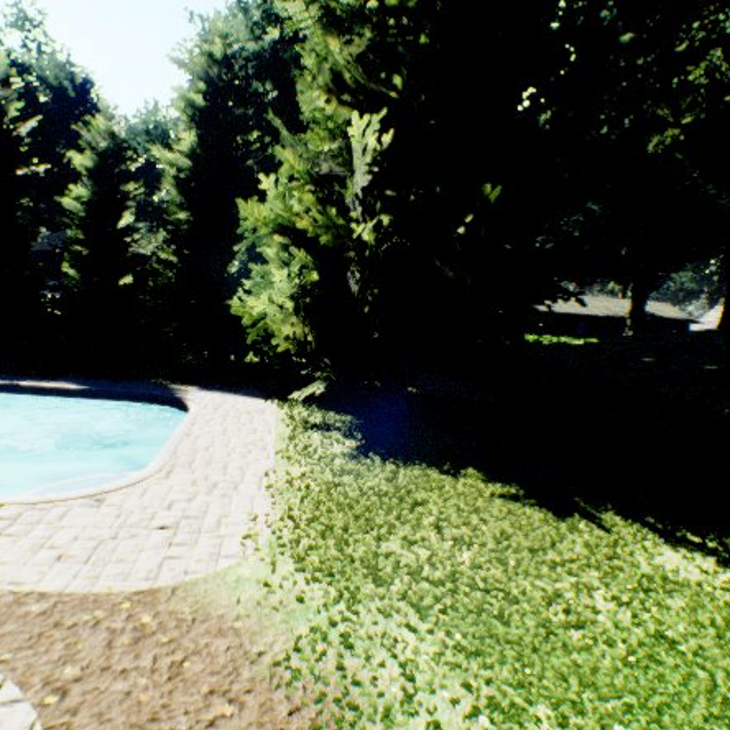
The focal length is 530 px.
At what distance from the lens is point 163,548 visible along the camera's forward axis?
7.57m

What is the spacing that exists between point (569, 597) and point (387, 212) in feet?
36.7

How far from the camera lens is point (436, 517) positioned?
10078 millimetres

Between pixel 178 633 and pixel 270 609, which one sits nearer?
pixel 178 633

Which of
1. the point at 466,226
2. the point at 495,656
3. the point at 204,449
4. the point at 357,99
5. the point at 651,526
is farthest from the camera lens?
the point at 357,99

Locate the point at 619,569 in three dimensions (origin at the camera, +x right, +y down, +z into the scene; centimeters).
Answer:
(386, 314, 883)

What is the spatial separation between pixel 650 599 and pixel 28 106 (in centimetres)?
4815

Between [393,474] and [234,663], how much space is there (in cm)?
688

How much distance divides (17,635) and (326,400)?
14.9 meters

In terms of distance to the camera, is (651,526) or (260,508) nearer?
(260,508)

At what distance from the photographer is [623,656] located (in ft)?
21.5

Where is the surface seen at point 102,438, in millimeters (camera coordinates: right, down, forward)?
(-9387, 2596, 17888)

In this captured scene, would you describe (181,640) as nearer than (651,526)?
Yes

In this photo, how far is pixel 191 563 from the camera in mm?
7288

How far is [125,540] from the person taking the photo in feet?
25.1

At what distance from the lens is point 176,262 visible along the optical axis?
26269mm

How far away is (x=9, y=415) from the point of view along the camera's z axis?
17.2m

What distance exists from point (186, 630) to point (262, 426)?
30.8 ft

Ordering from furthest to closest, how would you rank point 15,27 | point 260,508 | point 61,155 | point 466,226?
1. point 61,155
2. point 15,27
3. point 466,226
4. point 260,508

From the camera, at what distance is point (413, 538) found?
8939 mm

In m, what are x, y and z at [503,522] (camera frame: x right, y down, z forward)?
(2.46, 2.84, 10.12)

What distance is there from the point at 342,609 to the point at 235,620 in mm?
1327

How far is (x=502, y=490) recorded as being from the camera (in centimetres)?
1181
